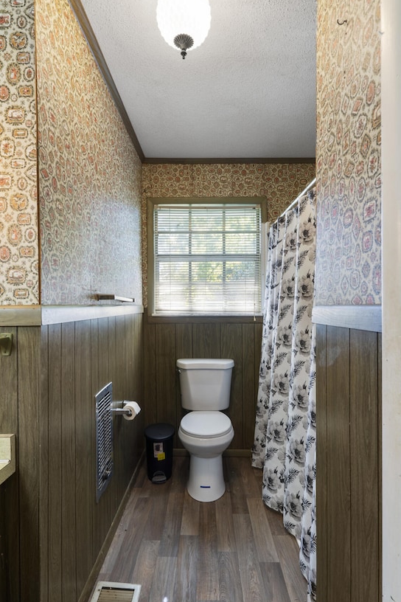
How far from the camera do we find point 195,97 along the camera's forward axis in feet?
6.63

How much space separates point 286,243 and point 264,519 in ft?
5.44

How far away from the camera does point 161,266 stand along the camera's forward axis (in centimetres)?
291

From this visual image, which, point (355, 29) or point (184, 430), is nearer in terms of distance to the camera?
point (355, 29)

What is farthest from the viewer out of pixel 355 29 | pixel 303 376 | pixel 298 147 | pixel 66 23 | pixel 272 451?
pixel 298 147

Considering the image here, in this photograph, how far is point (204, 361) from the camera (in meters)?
2.61

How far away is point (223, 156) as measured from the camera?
9.26ft

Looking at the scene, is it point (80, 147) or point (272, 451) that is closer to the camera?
point (80, 147)

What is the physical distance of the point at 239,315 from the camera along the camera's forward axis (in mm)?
2812

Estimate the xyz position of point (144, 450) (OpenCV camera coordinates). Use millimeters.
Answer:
(-456, 1216, 2683)

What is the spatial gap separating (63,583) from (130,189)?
2.23 metres

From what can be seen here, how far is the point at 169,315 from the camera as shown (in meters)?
2.84

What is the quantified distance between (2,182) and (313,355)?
1.38m

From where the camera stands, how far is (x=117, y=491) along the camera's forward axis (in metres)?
1.92

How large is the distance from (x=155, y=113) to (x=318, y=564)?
2466mm

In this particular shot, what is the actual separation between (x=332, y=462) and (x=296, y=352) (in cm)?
82

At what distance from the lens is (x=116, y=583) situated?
1491 millimetres

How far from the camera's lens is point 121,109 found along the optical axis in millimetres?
2090

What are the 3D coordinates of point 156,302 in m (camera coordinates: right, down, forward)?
(-0.38, 0.02, 2.89)

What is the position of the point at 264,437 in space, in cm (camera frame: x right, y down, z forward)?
(50, 105, 252)

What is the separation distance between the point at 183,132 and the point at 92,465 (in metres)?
2.20

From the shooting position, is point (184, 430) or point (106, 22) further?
point (184, 430)

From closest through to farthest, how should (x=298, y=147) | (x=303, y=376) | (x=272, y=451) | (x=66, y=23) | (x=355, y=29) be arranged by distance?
1. (x=355, y=29)
2. (x=66, y=23)
3. (x=303, y=376)
4. (x=272, y=451)
5. (x=298, y=147)
